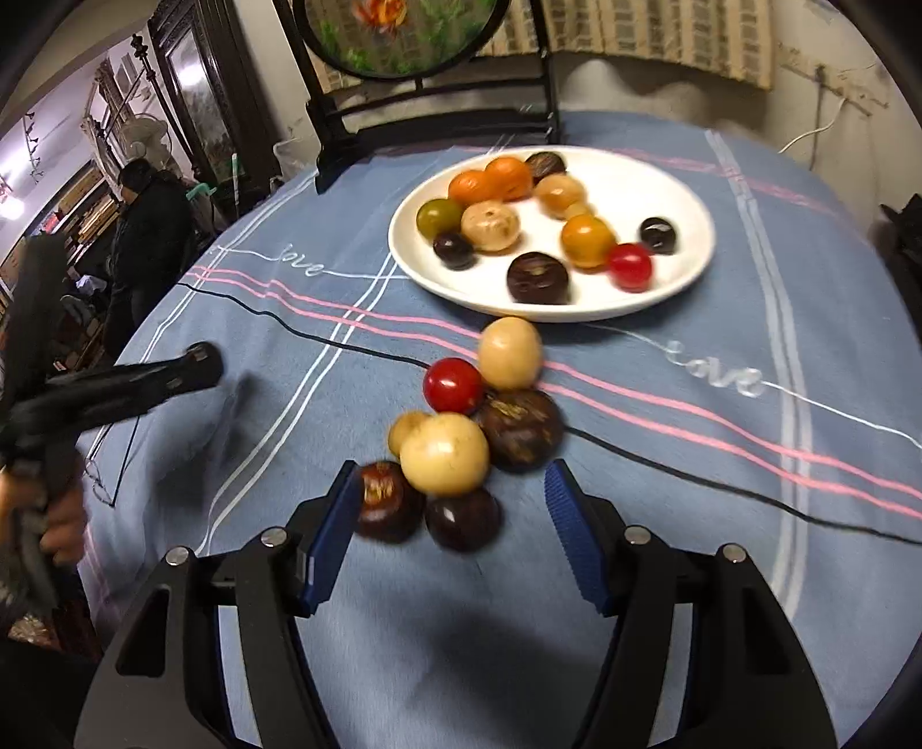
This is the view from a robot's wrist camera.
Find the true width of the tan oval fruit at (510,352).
3.3 cm
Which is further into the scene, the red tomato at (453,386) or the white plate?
the white plate
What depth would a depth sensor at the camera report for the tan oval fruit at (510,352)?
17.5 cm
